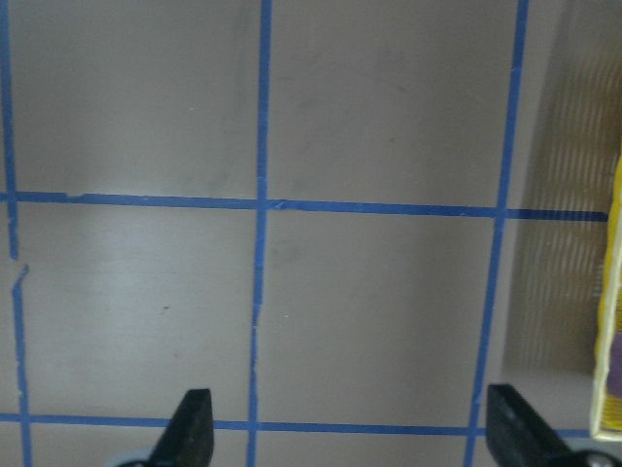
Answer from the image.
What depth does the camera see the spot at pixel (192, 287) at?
45.7 centimetres
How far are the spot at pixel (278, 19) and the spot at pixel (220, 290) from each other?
26.4 centimetres
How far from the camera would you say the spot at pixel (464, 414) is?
48.7 centimetres
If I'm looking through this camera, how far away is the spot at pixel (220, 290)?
45.8 centimetres
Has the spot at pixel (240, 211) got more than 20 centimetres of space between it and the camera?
yep
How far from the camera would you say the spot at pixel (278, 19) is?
41.0 centimetres
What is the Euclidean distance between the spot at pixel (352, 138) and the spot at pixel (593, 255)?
27.1 centimetres
